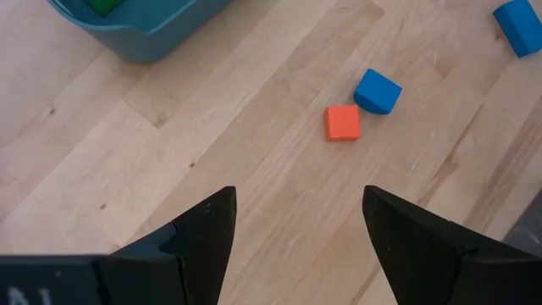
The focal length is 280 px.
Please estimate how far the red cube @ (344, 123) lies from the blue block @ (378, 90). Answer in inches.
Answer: ~1.7 inches.
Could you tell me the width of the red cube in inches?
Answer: ~1.2 inches.
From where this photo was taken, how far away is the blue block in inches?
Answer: ~9.9 inches.
